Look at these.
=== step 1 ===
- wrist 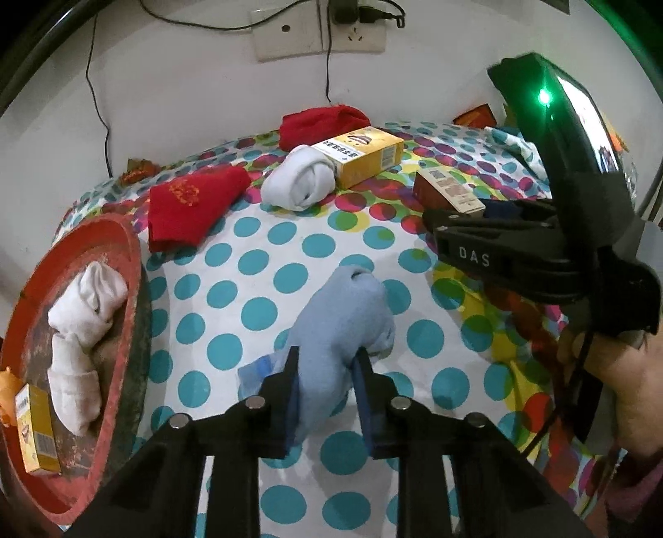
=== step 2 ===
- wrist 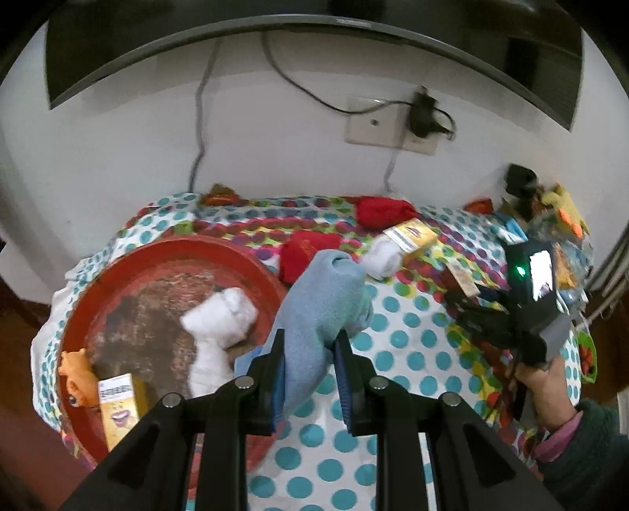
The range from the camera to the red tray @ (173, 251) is 307mm.
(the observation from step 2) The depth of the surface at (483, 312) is 218mm.
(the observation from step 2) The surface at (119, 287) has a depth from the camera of 276mm.
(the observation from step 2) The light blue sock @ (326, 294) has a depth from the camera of 108mm.
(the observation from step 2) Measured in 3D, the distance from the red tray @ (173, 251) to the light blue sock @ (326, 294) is 289mm.
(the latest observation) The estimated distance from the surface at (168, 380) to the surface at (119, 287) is 174mm.
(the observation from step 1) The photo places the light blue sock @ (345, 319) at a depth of 107mm.
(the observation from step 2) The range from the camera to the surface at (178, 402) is 61mm.
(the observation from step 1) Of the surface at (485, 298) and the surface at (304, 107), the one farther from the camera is the surface at (304, 107).
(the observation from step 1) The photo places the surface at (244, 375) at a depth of 129mm.
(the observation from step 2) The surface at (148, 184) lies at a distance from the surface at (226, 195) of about 178mm.
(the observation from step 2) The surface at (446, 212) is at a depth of 442mm.
